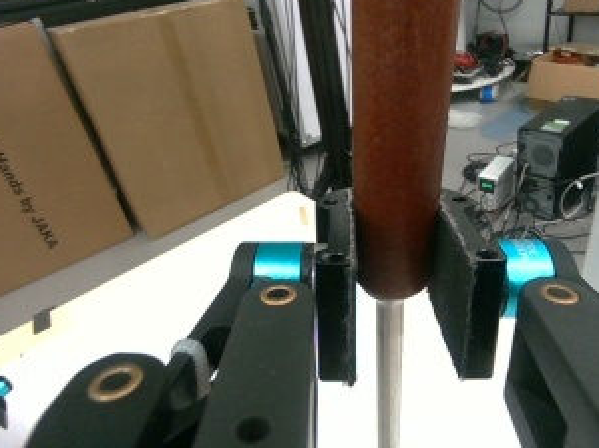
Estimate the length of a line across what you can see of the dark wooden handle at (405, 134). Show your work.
True size ~ 1.8 cm
Opposite edges: (355, 134), (444, 134)
Size in the image = 444 - 355 = 89 px
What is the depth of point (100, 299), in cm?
62.4
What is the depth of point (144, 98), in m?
1.725
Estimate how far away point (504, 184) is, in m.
1.761
